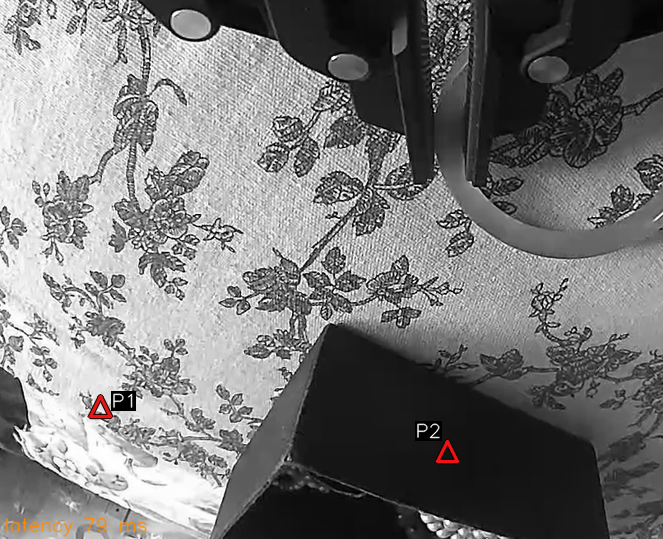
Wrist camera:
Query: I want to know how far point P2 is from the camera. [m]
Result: 0.153 m.
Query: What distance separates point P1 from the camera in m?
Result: 0.253 m.
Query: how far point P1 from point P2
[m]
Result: 0.195 m.
